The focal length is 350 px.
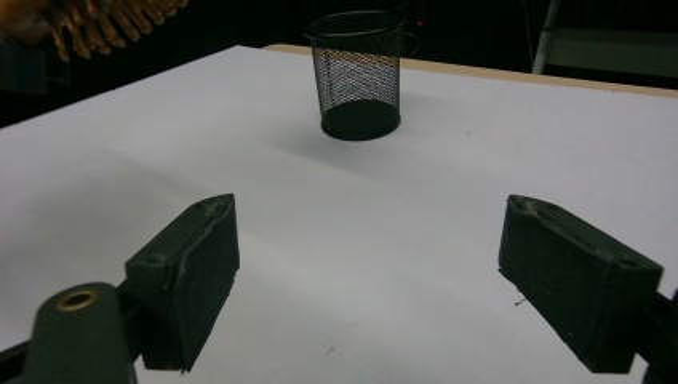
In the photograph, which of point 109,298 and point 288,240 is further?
point 288,240

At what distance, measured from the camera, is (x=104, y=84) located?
1222mm

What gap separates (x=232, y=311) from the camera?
197 millimetres

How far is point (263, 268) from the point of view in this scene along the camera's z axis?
0.220m

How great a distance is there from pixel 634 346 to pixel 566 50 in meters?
1.661

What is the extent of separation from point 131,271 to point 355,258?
0.544 feet

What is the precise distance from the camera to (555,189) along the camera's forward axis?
0.822ft

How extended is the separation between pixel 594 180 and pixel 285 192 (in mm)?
233

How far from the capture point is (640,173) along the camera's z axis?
25.5cm

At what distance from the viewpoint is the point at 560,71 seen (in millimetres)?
1532

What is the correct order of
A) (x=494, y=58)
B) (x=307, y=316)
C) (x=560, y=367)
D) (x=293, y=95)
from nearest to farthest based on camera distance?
(x=560, y=367)
(x=307, y=316)
(x=293, y=95)
(x=494, y=58)

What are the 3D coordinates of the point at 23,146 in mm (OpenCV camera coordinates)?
(-363, -52, 397)

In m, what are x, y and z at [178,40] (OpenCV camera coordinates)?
(-0.645, -0.606, 1.390)

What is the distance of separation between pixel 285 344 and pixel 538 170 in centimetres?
22.7

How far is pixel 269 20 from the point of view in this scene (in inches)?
61.52

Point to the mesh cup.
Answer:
[355, 74]

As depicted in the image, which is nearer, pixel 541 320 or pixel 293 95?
pixel 541 320

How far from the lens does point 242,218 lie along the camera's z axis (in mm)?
260
